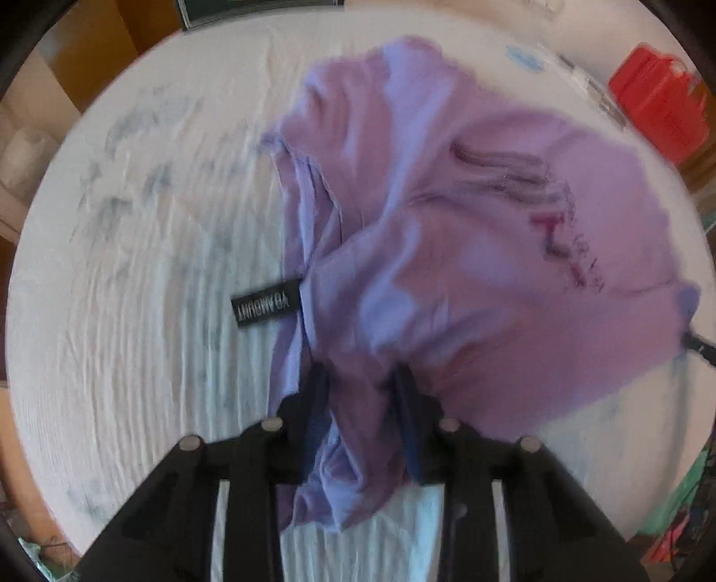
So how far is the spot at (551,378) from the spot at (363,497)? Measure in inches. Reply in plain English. The spot at (363,497) lies at a distance from the spot at (551,378) of about 4.6 inches.
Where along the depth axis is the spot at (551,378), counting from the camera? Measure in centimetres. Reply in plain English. In this image, the depth of the spot at (551,378) is roughly 12.2 centimetres.
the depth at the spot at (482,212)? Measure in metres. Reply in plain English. From the lens, the spot at (482,212) is about 0.141 metres away.
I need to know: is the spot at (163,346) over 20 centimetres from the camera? No.
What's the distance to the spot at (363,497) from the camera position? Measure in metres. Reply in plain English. In this image, the depth of the spot at (363,497) is roughly 0.101 metres.
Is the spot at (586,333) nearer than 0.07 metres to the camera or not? No.
